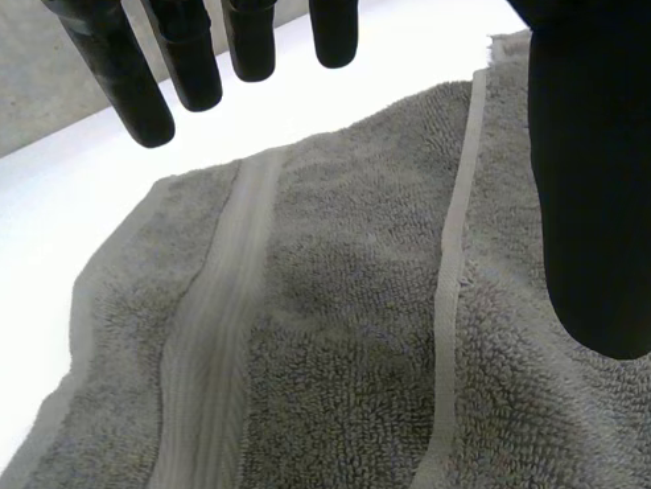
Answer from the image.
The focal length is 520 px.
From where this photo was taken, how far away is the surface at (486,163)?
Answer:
24.3 centimetres
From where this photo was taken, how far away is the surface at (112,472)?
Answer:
17.8 centimetres
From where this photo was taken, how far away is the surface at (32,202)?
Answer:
46.1 centimetres
